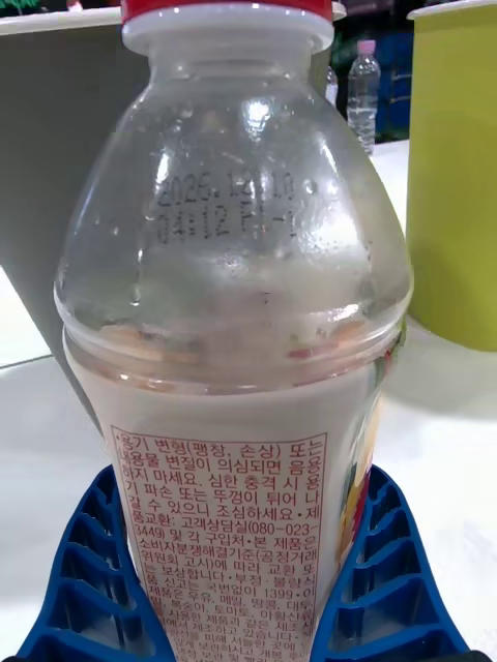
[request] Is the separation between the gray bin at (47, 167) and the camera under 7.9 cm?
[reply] no
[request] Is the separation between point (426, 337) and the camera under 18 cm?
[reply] no
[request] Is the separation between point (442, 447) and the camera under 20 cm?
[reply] no
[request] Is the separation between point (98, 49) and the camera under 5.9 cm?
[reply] no
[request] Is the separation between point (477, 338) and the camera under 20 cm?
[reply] no
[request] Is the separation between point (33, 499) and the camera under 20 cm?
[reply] no
